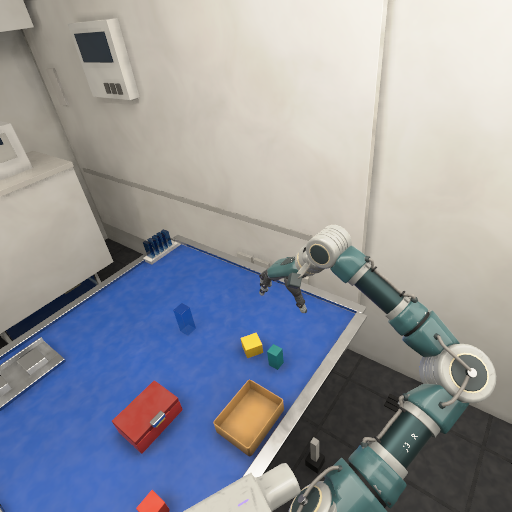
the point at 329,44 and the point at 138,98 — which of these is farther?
the point at 138,98

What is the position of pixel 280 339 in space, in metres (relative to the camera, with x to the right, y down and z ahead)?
(0.088, 0.299, 1.284)

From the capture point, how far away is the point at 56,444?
3.465ft

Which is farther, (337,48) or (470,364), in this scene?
(337,48)

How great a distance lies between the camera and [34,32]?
2.47 m

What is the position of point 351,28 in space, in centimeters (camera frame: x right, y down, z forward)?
(33.6, -80.1, 126.2)

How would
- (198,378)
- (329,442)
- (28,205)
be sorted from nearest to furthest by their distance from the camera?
(198,378), (329,442), (28,205)

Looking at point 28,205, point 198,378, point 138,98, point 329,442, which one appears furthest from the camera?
point 28,205

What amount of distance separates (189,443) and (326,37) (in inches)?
57.04

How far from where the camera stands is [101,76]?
7.082 feet

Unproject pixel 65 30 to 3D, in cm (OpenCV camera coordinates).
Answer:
(-119.4, -141.3, 224.7)

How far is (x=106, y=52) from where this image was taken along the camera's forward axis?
199.9 cm

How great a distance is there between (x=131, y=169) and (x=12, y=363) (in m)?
1.69

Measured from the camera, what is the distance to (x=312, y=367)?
1.18 m

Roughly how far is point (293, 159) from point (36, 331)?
4.363 feet

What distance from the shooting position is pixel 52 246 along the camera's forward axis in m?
2.55

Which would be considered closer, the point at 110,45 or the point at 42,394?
the point at 42,394

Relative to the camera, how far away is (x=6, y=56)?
260.7cm

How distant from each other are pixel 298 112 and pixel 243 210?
0.72 metres

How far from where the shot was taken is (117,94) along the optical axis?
215.7cm

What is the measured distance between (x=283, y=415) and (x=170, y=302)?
0.69 metres

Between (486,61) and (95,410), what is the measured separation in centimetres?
164.3

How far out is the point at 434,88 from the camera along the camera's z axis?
1.24 m
